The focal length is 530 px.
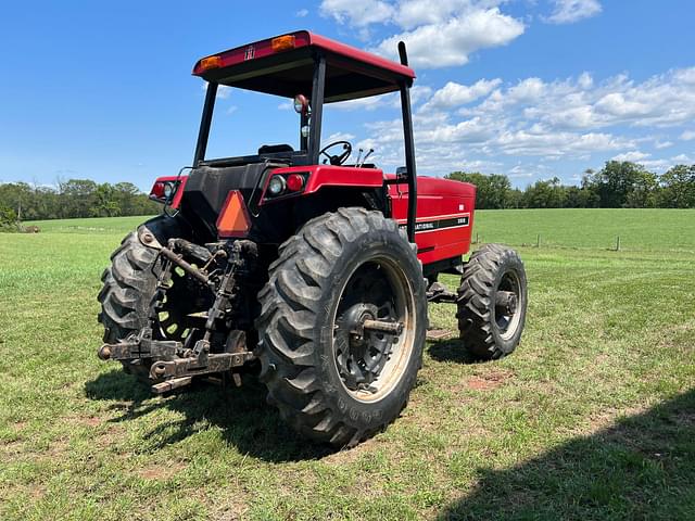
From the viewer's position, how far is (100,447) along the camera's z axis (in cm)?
354

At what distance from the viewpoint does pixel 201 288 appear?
14.0 ft

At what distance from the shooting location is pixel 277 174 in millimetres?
3471

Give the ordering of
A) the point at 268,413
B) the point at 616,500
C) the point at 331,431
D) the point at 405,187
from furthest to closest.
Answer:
the point at 405,187 → the point at 268,413 → the point at 331,431 → the point at 616,500

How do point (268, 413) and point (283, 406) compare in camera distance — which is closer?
point (283, 406)

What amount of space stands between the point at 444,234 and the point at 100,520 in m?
4.24

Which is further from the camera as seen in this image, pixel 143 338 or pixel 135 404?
pixel 135 404

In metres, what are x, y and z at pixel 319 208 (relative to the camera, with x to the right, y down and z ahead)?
(-0.21, -0.39, 4.00)

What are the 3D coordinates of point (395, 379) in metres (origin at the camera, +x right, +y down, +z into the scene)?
(0.36, 0.88, 3.93)

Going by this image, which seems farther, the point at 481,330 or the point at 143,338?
the point at 481,330

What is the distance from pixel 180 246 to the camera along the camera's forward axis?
392cm

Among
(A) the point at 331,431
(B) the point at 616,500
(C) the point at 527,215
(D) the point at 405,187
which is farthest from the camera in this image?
(C) the point at 527,215

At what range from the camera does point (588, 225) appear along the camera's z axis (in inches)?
1873

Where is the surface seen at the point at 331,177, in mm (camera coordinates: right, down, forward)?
(-104, -550, 3521)

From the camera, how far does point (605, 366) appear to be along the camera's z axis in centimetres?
521

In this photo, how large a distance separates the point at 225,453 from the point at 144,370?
1065 millimetres

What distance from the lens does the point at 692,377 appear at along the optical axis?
476cm

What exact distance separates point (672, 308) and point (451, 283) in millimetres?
5043

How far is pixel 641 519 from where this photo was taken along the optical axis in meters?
2.66

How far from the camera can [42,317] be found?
793 centimetres

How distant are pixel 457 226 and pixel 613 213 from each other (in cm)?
5985

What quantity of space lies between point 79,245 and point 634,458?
29797mm

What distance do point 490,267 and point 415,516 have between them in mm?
3247
